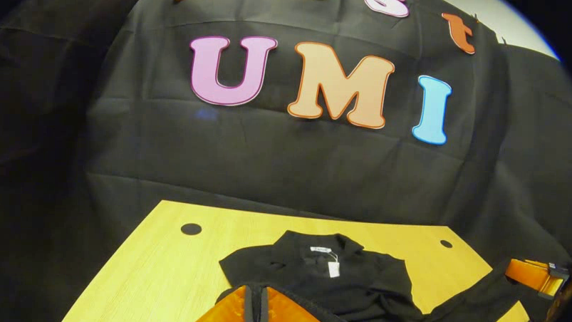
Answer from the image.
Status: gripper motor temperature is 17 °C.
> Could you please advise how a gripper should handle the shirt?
Grasp the fabric gently by an edge and lift it slowly so that it doesn't snag or stretch.
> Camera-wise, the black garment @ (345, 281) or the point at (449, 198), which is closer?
The black garment @ (345, 281).
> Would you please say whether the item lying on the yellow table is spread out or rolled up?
Spread out
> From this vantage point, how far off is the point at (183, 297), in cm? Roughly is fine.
27 centimetres.
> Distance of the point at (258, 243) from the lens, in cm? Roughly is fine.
48 centimetres.
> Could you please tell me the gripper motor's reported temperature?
The gripper motor's reported temperature is 17 °C.
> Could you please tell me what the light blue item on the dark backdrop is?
A letter I
